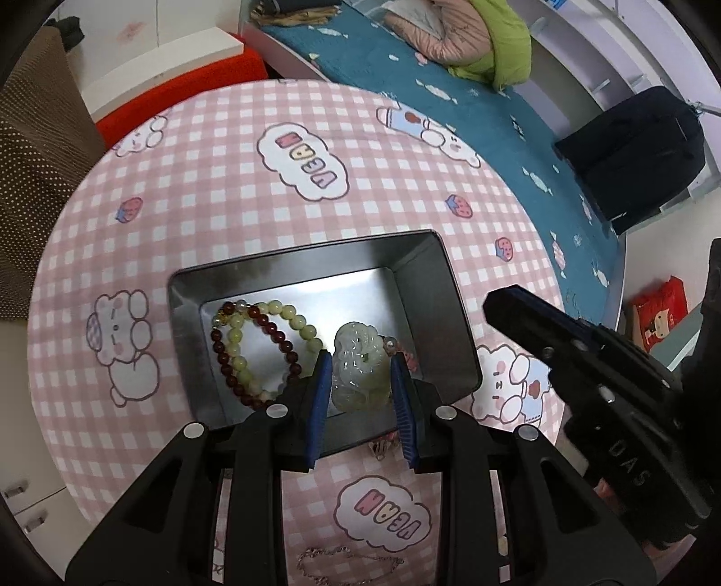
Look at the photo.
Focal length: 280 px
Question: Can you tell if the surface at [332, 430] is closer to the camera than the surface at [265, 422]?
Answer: nope

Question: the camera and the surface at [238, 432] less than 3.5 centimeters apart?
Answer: nope

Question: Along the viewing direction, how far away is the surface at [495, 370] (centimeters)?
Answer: 22.2

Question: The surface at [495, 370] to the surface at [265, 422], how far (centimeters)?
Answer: 21.5

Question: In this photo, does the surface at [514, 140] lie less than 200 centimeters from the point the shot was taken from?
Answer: yep

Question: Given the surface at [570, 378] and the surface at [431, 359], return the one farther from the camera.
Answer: surface at [431, 359]

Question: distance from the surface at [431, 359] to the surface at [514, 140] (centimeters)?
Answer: 110.9

